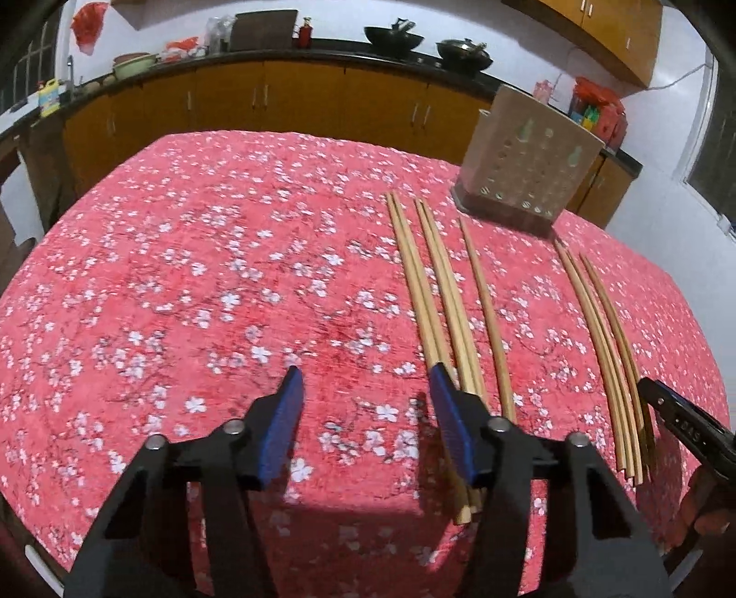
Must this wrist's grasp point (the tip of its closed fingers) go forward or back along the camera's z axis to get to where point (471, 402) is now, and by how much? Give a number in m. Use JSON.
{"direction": "back", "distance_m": 0.042}

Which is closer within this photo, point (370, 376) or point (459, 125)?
point (370, 376)

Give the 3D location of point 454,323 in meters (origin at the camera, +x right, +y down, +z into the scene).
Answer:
(0.054, 0.015, 0.169)

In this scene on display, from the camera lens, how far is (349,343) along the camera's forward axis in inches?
5.96

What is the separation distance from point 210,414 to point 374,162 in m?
0.314

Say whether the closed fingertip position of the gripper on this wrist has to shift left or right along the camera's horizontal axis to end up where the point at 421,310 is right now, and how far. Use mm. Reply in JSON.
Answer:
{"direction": "right", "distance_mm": 33}

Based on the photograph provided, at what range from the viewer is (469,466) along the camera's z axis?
0.208 feet

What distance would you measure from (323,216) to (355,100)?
1.199 metres

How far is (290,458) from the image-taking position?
0.349ft

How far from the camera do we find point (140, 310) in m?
0.134

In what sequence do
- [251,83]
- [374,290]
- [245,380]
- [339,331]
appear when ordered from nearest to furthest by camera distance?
[245,380] < [339,331] < [374,290] < [251,83]

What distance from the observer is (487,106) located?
1.055 meters

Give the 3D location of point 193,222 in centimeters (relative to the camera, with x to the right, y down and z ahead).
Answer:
(-14.0, -6.1, 19.3)

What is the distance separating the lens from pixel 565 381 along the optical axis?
0.522ft

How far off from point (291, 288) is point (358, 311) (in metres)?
0.043

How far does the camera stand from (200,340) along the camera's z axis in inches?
5.24

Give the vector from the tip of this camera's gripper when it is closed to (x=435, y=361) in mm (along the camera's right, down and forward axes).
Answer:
(37, -1, 17)

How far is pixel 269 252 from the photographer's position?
0.186m

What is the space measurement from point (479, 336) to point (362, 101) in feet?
4.274

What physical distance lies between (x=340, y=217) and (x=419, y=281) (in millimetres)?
90

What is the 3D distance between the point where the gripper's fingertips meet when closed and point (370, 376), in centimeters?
1.2

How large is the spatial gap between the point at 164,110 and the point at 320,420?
1.730m

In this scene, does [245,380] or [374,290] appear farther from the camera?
[374,290]

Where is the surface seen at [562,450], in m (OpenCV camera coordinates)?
(0.058, 0.045, 0.060)

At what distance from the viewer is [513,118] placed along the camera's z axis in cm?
19.3

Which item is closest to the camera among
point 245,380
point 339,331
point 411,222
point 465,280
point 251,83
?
point 245,380

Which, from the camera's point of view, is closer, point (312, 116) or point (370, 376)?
point (370, 376)
